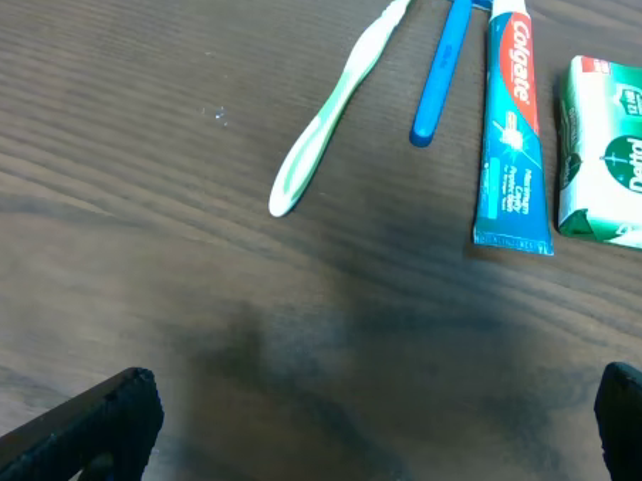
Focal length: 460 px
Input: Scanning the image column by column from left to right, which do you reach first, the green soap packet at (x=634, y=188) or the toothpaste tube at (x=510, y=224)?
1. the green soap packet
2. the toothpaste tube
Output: 2
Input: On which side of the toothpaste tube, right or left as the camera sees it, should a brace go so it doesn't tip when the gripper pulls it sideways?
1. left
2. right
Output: 1
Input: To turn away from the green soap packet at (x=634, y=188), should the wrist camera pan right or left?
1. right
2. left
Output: 2
